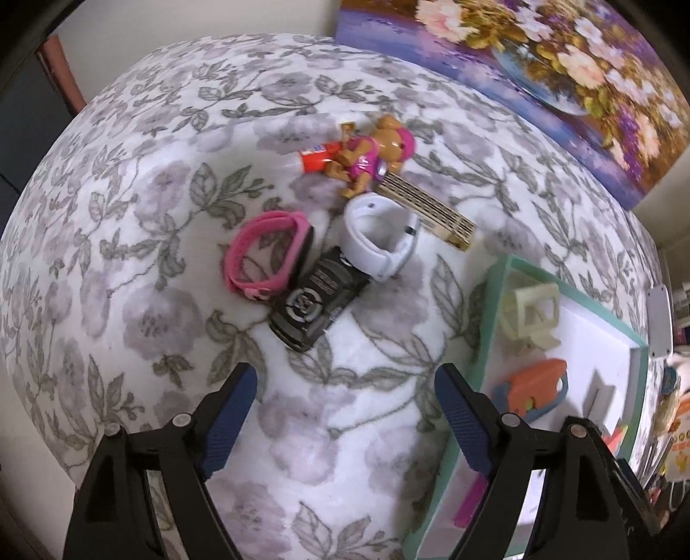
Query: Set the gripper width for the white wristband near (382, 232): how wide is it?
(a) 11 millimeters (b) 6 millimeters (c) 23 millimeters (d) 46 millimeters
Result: (d)
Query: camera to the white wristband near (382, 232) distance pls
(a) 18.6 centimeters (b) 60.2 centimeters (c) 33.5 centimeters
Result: (a)
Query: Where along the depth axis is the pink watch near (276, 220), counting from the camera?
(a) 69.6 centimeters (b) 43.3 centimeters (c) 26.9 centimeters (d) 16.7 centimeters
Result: (d)
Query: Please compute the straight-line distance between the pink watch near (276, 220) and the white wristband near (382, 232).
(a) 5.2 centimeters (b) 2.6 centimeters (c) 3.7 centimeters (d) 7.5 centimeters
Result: (d)
